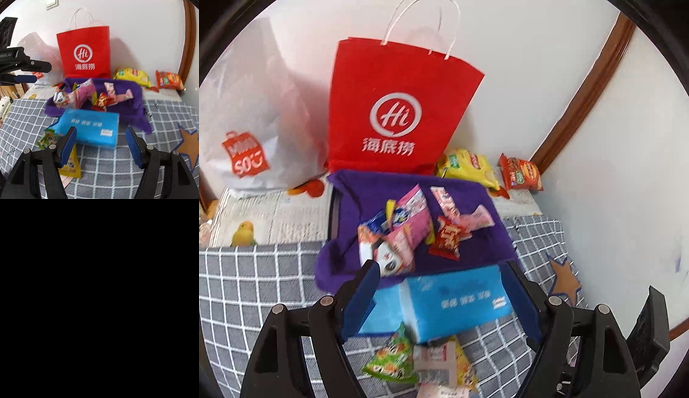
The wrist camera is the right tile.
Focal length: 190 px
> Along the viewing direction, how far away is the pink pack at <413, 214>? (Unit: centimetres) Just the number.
27.5
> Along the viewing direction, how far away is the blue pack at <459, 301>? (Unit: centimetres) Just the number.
23.1
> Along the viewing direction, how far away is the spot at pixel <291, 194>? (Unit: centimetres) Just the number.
28.0
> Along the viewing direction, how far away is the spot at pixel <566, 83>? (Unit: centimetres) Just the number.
40.6
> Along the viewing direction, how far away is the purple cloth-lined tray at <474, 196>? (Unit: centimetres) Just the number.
43.8
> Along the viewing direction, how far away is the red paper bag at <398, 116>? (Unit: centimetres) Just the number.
27.8
